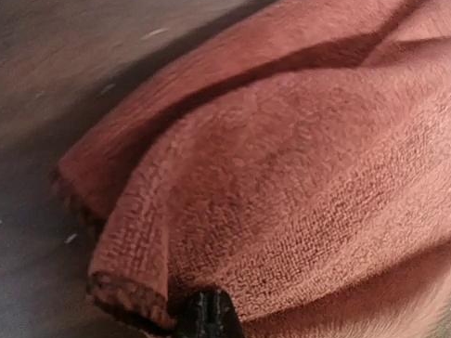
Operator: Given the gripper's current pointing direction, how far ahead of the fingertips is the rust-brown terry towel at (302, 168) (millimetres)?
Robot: 20 millimetres
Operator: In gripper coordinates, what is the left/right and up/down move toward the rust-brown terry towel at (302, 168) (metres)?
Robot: right 0.029 metres, up 0.041 metres
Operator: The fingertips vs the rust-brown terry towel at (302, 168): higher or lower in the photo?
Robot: lower
